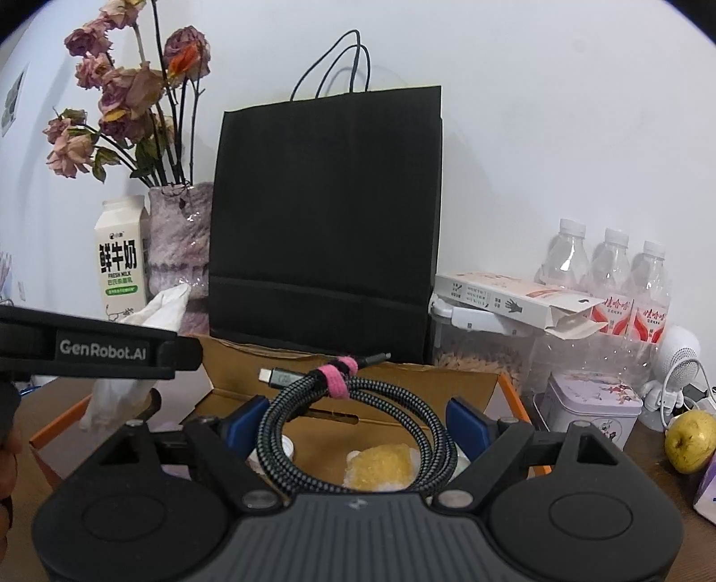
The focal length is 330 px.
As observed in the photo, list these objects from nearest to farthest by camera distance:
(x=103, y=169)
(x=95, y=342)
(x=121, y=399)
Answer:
(x=95, y=342), (x=121, y=399), (x=103, y=169)

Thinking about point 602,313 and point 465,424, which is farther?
point 602,313

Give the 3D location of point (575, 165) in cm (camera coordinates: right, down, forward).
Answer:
(25.9, -18.9, 30.3)

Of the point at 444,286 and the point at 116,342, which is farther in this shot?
the point at 444,286

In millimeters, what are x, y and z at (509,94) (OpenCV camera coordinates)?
(181, -275, 300)

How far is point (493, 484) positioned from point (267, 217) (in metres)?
0.321

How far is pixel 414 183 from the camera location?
26.2cm

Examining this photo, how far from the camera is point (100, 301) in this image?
2.066ft

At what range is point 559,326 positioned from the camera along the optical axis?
24.1 cm

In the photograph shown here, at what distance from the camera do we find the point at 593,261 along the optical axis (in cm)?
32.4

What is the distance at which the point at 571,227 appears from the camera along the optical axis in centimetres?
30.2

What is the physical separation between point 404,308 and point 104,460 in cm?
26.5

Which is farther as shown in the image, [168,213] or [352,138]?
[168,213]

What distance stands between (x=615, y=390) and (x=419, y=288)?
23.9cm

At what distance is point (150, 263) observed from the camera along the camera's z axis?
1.204 ft

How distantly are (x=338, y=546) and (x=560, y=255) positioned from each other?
0.379 m

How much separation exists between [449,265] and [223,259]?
266 mm

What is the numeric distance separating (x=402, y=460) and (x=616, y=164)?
41.3 cm

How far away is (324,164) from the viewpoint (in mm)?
287

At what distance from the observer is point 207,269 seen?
37.5 cm

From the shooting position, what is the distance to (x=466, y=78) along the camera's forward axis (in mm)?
308

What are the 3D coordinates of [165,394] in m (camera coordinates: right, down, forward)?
(-0.187, 0.068, 0.278)

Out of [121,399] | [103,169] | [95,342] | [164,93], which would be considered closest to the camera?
[95,342]
